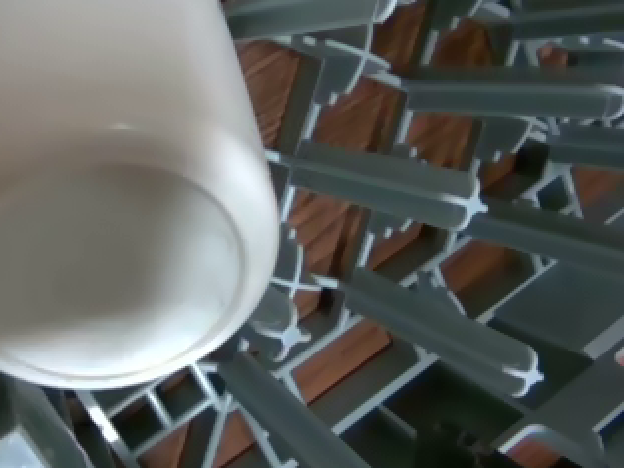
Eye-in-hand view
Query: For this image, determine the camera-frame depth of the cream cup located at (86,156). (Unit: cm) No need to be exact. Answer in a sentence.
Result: The cream cup located at (86,156) is at a depth of 9 cm.
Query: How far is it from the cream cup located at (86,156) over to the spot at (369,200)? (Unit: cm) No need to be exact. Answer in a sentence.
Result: The Euclidean distance from the cream cup located at (86,156) to the spot at (369,200) measures 11 cm.
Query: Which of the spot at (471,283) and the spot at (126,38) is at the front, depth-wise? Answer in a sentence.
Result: Weighing the spot at (471,283) against the spot at (126,38) for camera distance, the nearer is the spot at (126,38).
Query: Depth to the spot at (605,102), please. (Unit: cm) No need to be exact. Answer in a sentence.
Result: The z-distance from the camera to the spot at (605,102) is 17 cm.
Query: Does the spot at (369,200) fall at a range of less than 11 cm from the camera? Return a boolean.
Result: false
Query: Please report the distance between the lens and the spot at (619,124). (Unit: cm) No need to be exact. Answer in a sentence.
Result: In this image, the depth of the spot at (619,124) is roughly 30 cm.
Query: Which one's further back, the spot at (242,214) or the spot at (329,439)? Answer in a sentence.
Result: Depth comparison of the spot at (242,214) and the spot at (329,439): the farther is the spot at (329,439).
